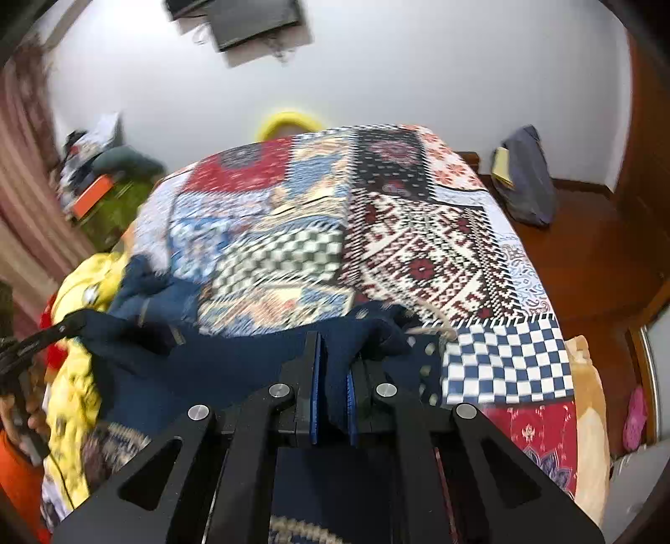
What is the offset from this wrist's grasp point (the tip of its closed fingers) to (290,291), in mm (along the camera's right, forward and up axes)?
(-43, 159, 20)

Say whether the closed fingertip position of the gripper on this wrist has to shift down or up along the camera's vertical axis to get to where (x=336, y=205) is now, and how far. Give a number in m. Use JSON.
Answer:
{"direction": "up", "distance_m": 0.141}

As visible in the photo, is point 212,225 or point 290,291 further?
point 212,225

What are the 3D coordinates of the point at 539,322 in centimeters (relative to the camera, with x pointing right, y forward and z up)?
(23.9, 21.5, -5.0)

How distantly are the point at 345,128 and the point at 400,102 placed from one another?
68.8cm

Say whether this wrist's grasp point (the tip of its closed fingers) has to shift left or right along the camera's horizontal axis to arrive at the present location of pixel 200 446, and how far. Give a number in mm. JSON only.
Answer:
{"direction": "left", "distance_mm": 33}

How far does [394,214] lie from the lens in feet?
1.23

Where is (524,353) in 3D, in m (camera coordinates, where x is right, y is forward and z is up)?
(0.203, 0.198, -0.078)

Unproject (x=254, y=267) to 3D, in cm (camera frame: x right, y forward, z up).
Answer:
(-10.3, 35.1, 1.5)

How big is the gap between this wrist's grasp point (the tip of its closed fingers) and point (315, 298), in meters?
0.14

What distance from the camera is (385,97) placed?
94.0 cm

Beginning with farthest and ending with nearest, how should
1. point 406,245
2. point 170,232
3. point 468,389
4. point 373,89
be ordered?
point 373,89
point 170,232
point 406,245
point 468,389

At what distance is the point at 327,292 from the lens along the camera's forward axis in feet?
0.91

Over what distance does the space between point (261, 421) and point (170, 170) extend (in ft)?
5.63

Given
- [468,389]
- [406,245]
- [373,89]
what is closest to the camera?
[468,389]

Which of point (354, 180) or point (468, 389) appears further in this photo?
point (354, 180)

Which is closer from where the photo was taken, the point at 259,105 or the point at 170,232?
the point at 170,232

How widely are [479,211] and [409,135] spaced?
249 millimetres

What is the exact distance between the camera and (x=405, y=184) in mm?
404

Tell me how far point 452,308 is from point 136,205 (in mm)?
1657

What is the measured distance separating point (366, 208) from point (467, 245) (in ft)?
0.53

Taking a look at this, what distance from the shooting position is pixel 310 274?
0.32m

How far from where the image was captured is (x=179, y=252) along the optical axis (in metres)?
0.45

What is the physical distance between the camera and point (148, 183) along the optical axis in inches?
49.96

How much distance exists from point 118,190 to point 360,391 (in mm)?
1632

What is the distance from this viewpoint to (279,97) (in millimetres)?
979

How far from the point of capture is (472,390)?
18.5cm
